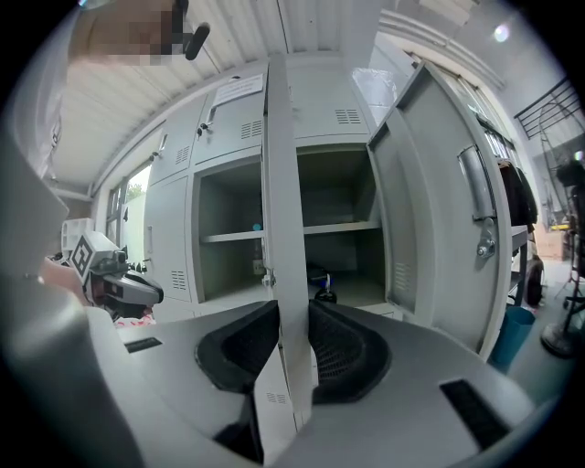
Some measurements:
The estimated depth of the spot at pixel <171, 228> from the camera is 39 centimetres.
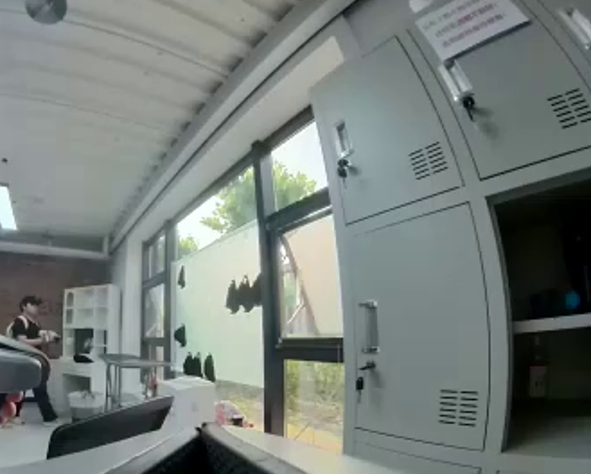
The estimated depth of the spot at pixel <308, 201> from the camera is 171 centimetres.
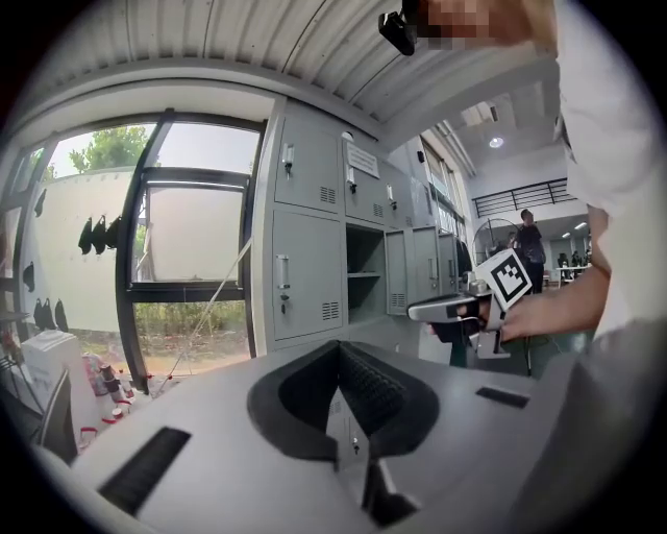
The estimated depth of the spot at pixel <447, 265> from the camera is 79 centimetres.
